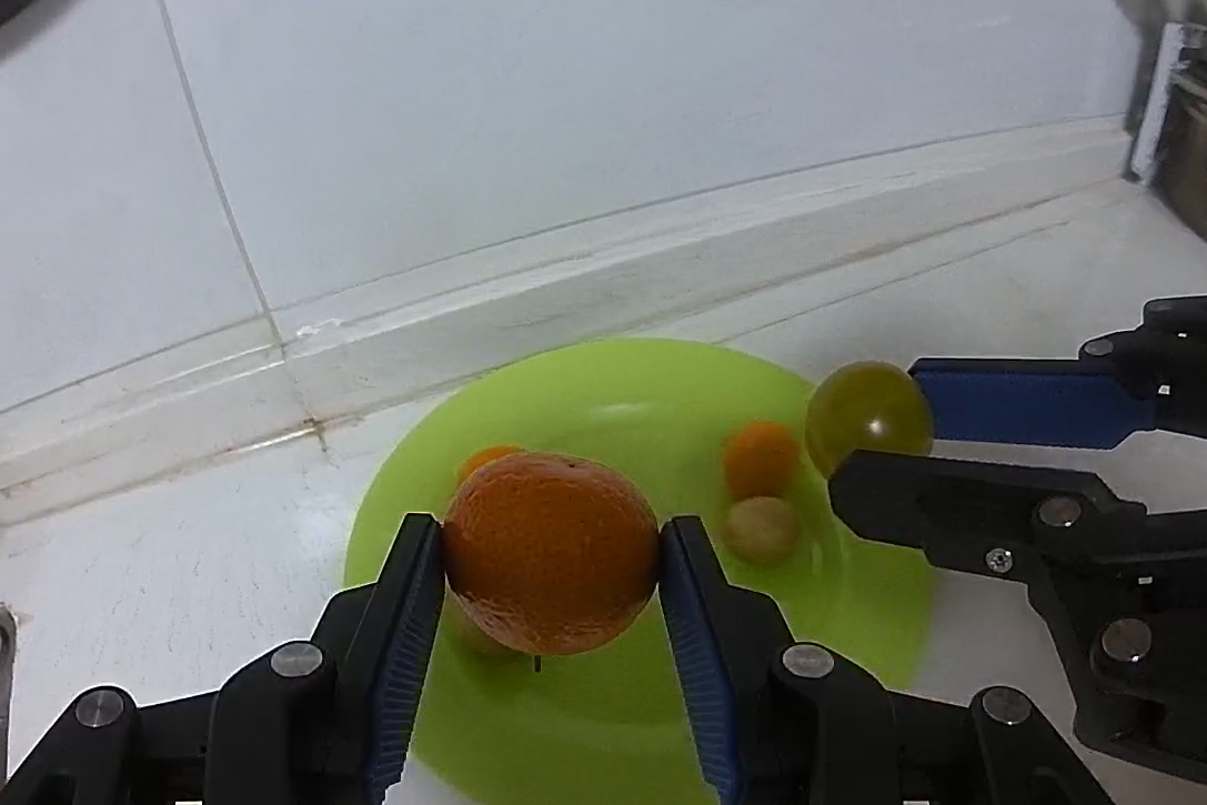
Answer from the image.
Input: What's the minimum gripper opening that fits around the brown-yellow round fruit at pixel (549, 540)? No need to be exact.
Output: Roughly 3 centimetres.
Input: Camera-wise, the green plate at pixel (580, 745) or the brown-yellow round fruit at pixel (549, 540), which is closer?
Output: Closer: the brown-yellow round fruit
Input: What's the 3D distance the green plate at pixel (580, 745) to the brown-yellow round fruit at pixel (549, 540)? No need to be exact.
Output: Looks like 13 centimetres.
